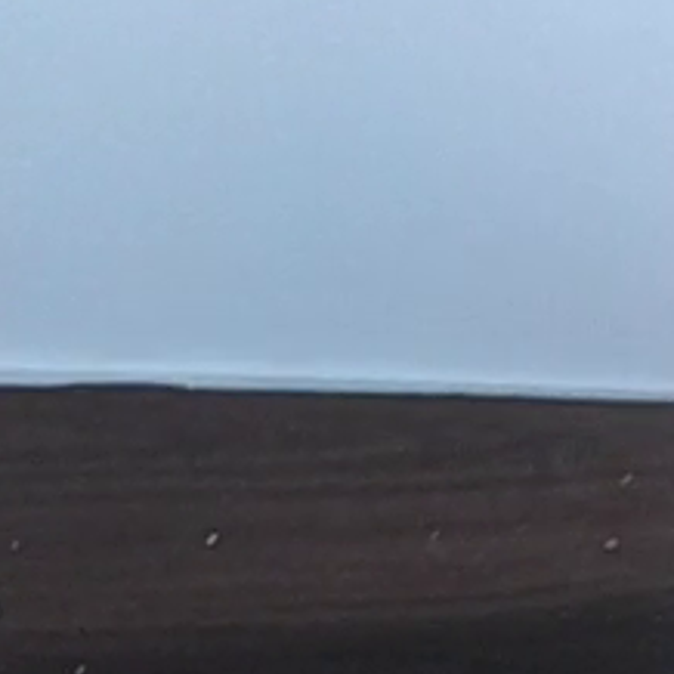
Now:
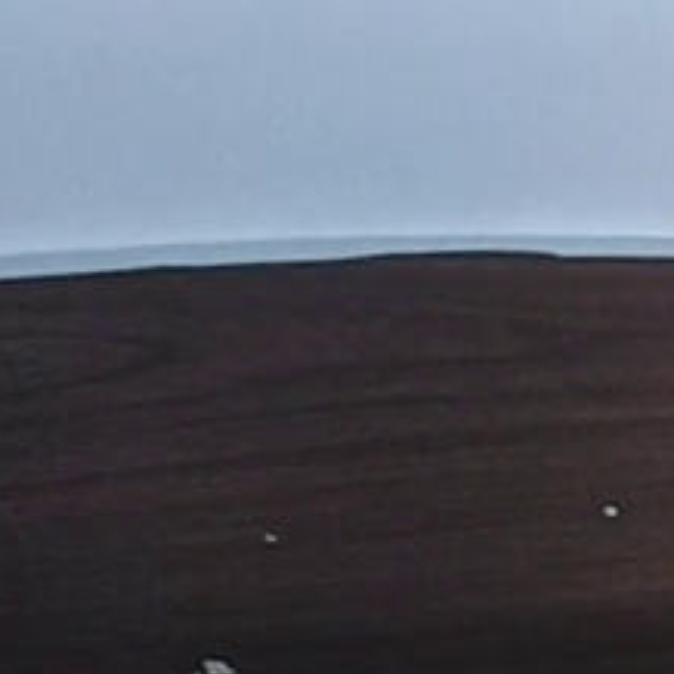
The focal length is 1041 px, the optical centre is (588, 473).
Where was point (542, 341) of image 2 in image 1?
[176, 440]
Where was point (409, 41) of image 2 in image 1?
[101, 245]
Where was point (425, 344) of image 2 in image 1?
[103, 439]
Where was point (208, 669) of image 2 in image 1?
out of view
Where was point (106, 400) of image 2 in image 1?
out of view
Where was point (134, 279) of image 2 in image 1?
out of view
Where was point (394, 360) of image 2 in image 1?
[84, 448]
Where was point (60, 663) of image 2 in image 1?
out of view
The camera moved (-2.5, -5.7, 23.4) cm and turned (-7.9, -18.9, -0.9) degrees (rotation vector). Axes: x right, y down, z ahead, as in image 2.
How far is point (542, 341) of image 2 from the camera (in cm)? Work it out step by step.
In image 1: (176, 440)
Lens distortion: too large to triangulate
Estimated depth ≈ 39.4 cm
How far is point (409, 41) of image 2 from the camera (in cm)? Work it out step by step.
In image 1: (101, 245)
Lens distortion: too large to triangulate
Estimated depth ≈ 36.4 cm
